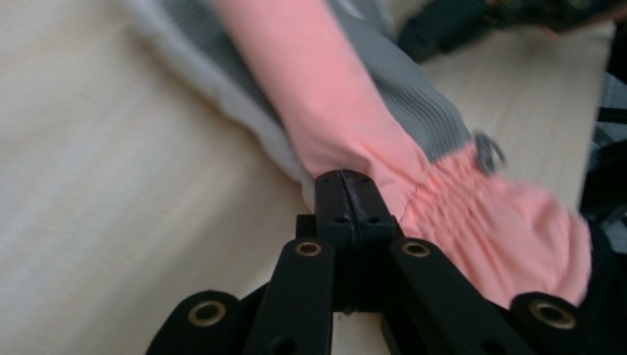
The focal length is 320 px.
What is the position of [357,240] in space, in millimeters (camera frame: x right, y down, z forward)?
(11, 16, 80)

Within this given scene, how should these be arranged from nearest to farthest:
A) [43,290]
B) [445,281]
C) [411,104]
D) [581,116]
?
[445,281]
[43,290]
[411,104]
[581,116]

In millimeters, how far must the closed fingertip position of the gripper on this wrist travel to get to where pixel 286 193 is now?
32

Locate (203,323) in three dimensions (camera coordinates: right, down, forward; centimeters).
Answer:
(-1.9, 2.5, 5.4)

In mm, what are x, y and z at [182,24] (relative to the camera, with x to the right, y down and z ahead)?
(-51, -59, 123)

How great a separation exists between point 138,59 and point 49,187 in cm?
6.0

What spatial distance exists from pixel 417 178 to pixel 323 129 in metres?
0.04

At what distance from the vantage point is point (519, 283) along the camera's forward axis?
12.4 centimetres

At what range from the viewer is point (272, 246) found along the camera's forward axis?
13.1 cm

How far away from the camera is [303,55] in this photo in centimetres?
11.9

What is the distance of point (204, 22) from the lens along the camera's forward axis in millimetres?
129

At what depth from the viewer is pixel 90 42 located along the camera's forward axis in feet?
0.43

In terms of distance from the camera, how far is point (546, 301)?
0.06 meters

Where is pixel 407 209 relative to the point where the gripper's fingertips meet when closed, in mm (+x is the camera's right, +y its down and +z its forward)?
(24, 4, 2)

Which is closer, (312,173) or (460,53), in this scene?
(312,173)

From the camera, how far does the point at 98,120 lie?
123 mm

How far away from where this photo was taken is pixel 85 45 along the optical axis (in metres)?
0.13

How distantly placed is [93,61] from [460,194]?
0.512 feet

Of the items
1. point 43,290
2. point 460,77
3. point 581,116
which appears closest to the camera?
point 43,290

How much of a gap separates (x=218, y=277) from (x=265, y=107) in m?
0.07

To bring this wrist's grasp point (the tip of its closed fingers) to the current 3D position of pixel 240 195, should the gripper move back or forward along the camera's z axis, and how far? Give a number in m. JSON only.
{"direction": "forward", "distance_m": 0.019}

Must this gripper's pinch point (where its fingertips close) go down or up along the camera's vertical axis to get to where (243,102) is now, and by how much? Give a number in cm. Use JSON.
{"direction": "up", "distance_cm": 3.6}

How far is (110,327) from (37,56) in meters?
0.10

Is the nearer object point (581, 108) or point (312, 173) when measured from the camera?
point (312, 173)

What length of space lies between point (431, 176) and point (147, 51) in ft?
0.42

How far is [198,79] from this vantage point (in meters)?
0.12
